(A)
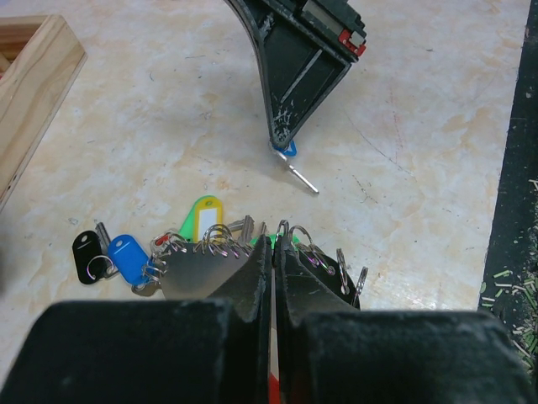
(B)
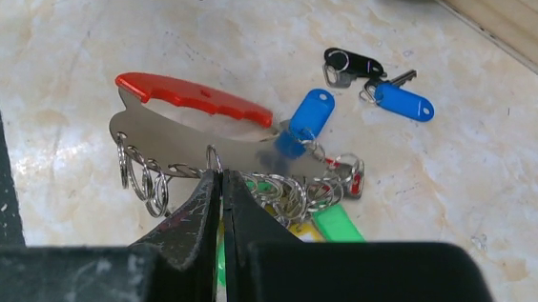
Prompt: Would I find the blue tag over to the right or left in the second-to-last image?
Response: left

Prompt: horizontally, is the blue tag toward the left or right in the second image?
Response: right

